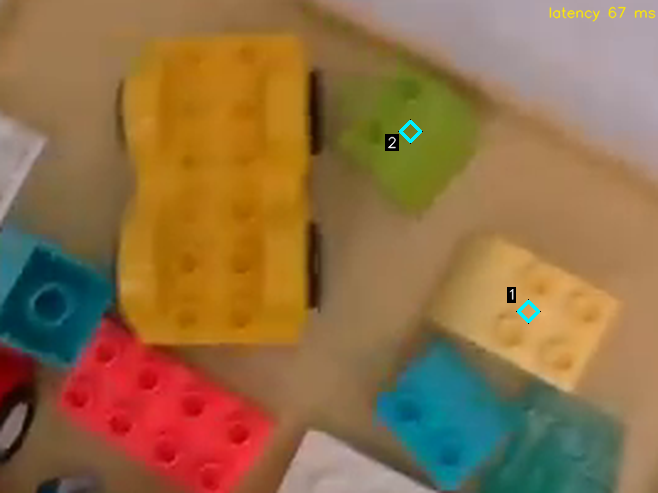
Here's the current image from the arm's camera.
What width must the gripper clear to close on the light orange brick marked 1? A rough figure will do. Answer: 0.03 m
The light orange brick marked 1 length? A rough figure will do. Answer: 0.05 m
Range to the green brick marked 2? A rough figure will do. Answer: 0.30 m
